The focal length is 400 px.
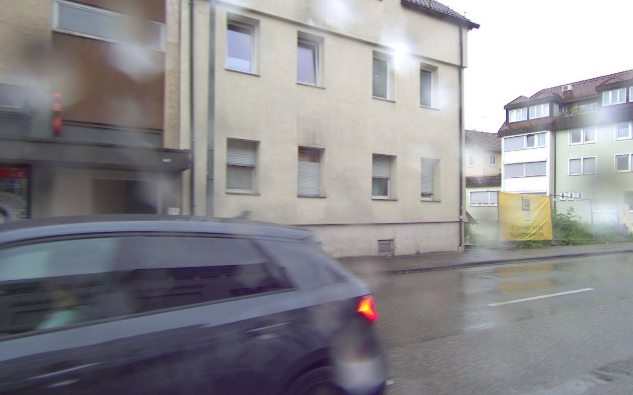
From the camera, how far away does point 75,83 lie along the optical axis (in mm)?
8554

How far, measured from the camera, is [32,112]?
7.54 metres

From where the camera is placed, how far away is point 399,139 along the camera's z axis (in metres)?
12.3

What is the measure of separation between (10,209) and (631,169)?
136ft

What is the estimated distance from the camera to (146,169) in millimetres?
9028

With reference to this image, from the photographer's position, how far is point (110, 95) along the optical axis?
29.1 ft

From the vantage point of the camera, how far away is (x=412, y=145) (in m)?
12.6

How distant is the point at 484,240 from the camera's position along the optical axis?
47.8 feet

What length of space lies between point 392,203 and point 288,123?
3966mm

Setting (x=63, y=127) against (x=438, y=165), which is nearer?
(x=63, y=127)

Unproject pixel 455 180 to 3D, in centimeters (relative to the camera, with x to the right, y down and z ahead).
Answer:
(467, -54, 1336)

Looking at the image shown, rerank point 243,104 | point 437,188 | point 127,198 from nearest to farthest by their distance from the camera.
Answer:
point 127,198, point 243,104, point 437,188

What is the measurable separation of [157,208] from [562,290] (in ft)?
27.7

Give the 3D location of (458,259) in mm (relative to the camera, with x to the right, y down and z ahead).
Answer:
(3933, 1662, 10991)

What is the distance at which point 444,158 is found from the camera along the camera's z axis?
13227 millimetres

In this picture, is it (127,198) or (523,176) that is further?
(523,176)

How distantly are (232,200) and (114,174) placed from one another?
257 cm

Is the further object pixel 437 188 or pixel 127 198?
pixel 437 188

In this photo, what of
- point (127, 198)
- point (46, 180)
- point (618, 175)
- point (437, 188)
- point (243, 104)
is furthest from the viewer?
point (618, 175)

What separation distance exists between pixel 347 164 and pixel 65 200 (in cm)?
677

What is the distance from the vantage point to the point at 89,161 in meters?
7.69

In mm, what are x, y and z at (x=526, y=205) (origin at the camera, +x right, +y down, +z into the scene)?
(8391, 281, 15706)

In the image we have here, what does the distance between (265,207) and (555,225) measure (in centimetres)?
1349
